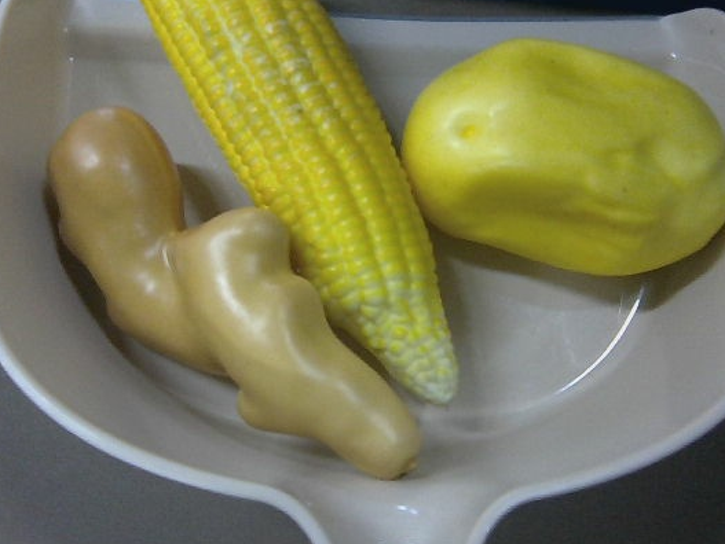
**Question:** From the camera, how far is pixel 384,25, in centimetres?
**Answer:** Approx. 23.1 centimetres

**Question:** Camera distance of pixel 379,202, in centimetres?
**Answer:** Approx. 17.5 centimetres

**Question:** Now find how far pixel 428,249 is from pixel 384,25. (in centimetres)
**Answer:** Approx. 9.9 centimetres

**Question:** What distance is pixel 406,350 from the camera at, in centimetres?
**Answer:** Approx. 16.9 centimetres

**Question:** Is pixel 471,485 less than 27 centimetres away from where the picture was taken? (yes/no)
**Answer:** Yes

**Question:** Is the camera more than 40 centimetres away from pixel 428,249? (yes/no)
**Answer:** No

